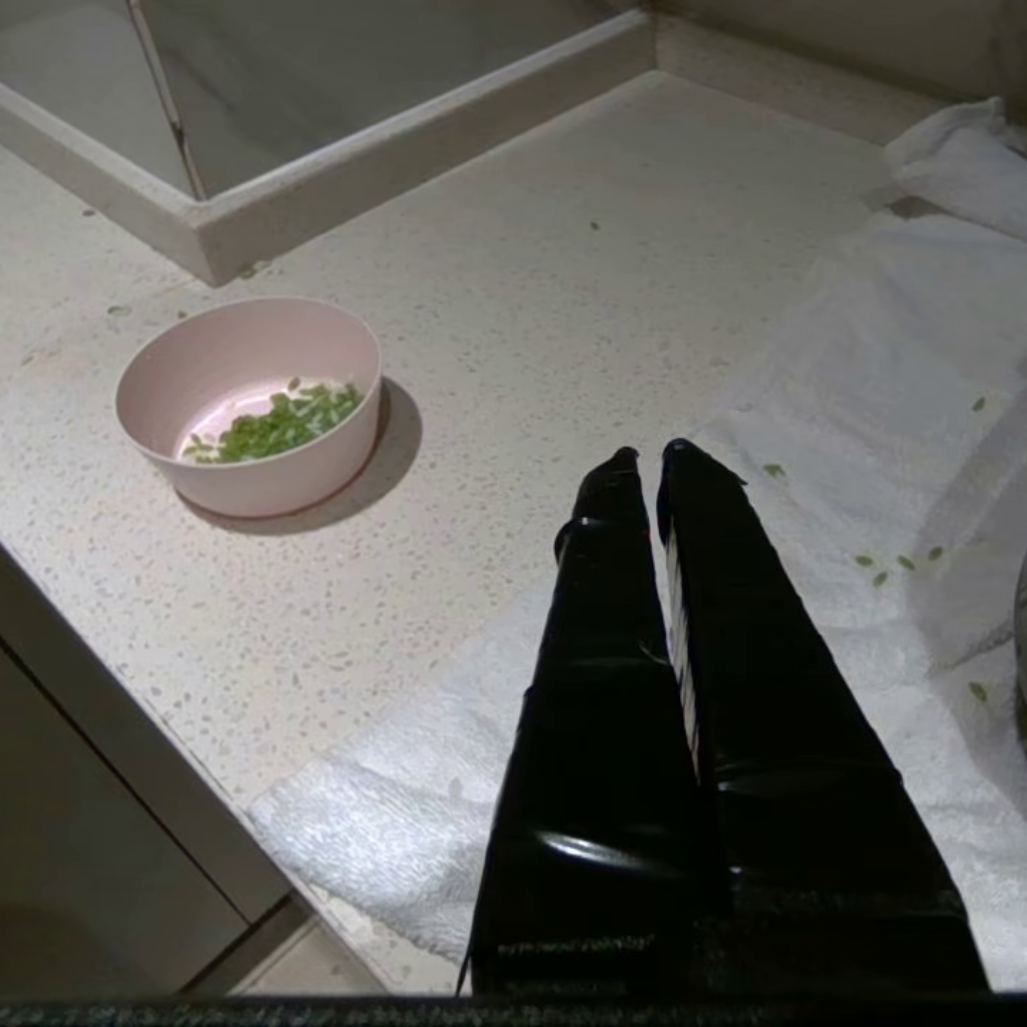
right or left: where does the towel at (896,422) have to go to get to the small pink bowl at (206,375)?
left
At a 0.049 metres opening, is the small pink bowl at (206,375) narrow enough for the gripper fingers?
no
